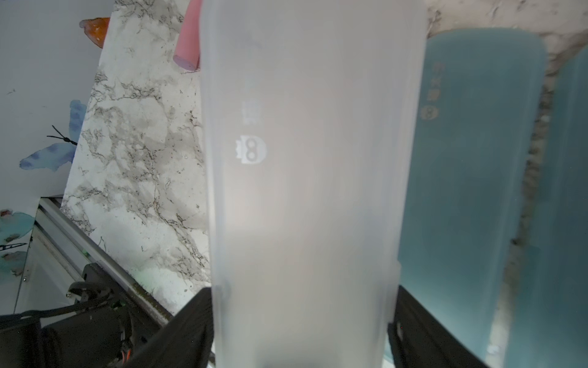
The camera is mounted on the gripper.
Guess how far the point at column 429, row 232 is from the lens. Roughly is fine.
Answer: About 15 cm
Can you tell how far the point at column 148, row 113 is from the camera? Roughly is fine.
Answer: About 29 cm
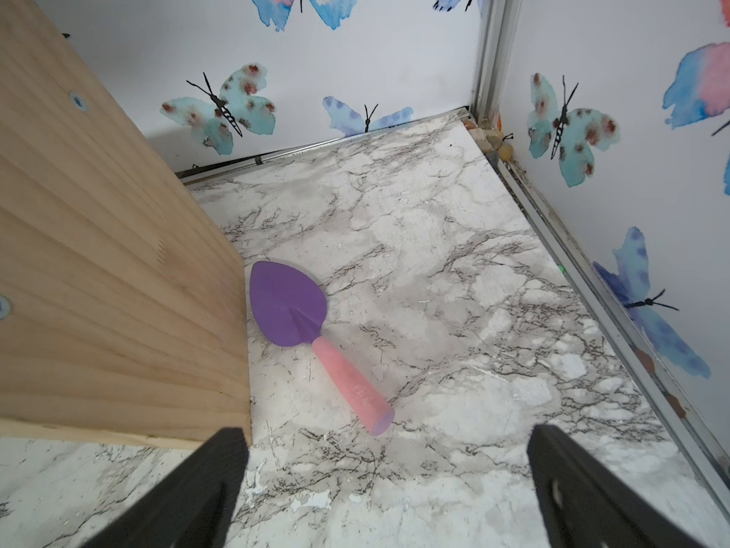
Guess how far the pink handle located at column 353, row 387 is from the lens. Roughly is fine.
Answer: About 26 cm
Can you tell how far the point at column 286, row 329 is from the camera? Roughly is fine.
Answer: About 32 cm
